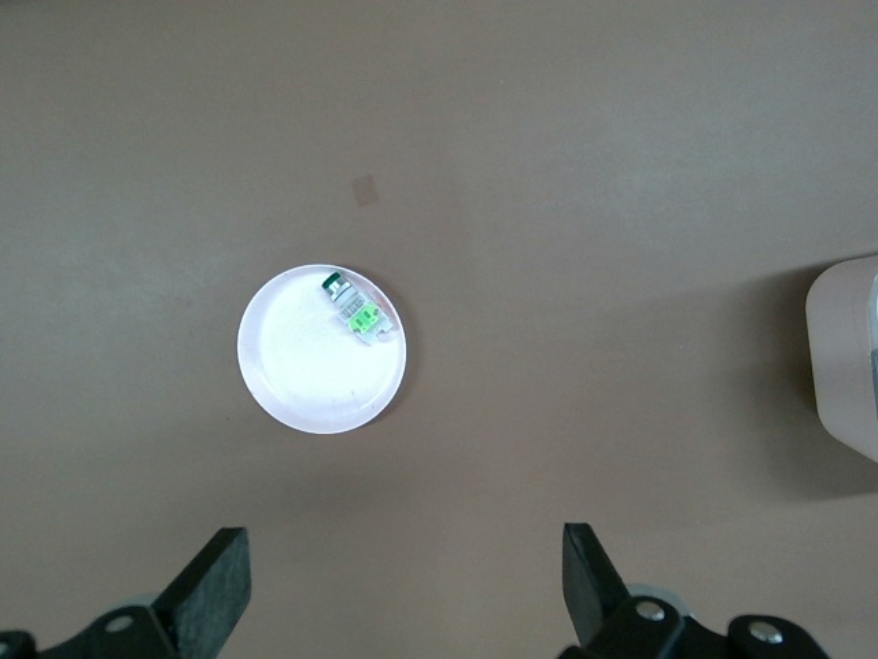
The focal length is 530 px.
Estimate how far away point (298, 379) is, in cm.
59.5
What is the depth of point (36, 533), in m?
0.634
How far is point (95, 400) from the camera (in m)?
0.613
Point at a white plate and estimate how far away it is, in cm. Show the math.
Position in the image: (324, 383)
Opposite edges: (321, 265), (321, 433)
Size in pixels = 433 - 265 = 168 px
Real size ~ 18.5 cm
Distance from the camera = focal length * real size / size in pixels = 530 * 18.5 / 168 = 58.4 cm
